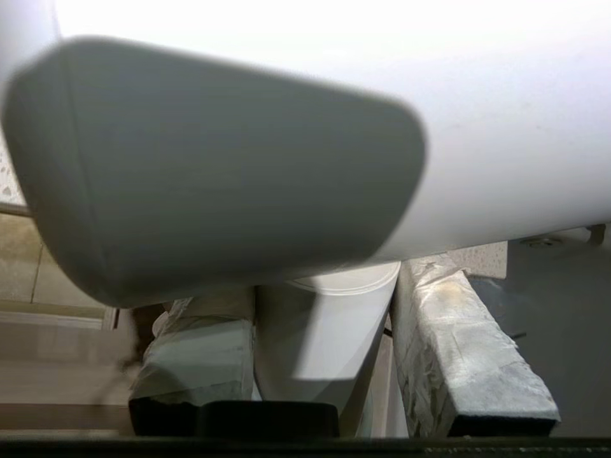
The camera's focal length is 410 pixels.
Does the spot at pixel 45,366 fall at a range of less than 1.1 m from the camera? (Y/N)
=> Y
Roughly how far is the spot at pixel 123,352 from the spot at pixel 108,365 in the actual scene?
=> 0.034 m
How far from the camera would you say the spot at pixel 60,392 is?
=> 0.708 m
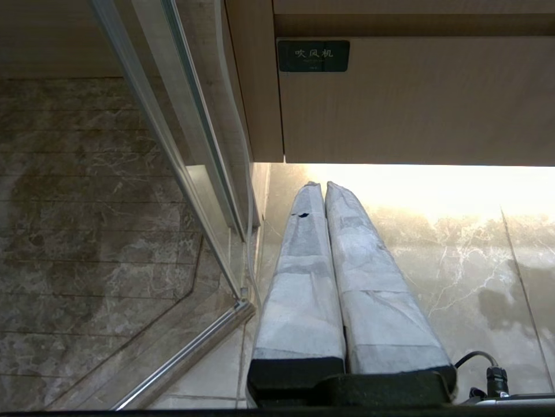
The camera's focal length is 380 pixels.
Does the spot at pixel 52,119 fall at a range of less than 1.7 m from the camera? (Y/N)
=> Y
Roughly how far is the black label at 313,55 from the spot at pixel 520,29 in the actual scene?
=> 0.261 m
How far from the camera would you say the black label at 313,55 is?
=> 0.505 m
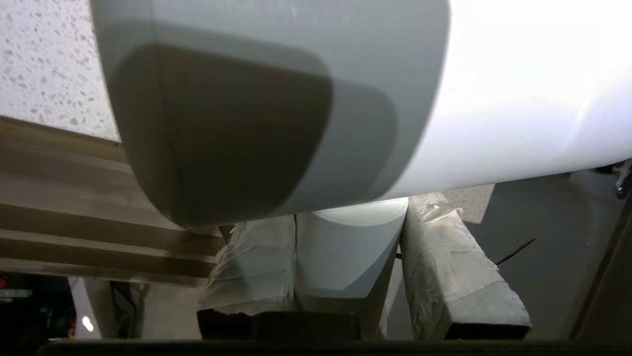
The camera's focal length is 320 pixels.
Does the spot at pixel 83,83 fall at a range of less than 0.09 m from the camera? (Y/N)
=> N
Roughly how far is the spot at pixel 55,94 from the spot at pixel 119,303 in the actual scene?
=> 0.849 m
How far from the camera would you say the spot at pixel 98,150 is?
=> 0.235 m
